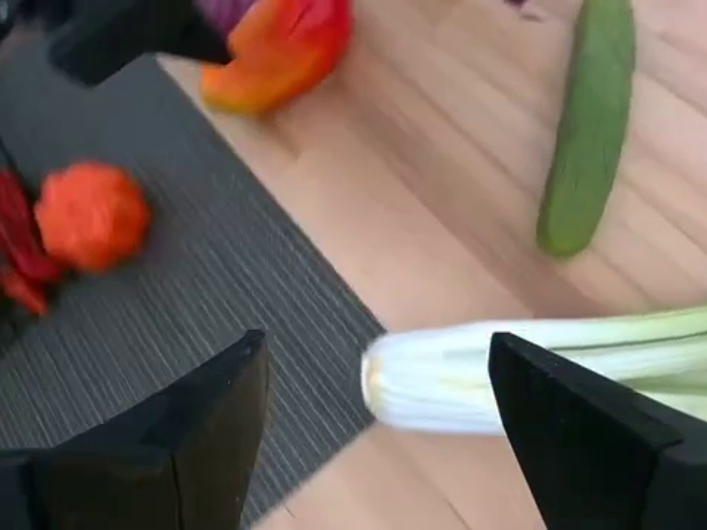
The camera sees the surface at (53, 205) at a depth of 32.7 centimeters.
Checking the surface at (61, 259) against the surface at (457, 387), the one with less depth is the surface at (457, 387).
The surface at (61, 259) and the surface at (53, 205) are 5.6 centimeters apart.
Between the surface at (371, 196) and the surface at (268, 505), the distance is 21.5 centimeters.
In this image, the depth of the surface at (217, 251) is roughly 35.1 centimeters.
The estimated depth of the surface at (268, 505) from the camera is 30.8 centimeters.
distance from the surface at (217, 251) to the surface at (114, 283) is roughly 9.5 centimeters
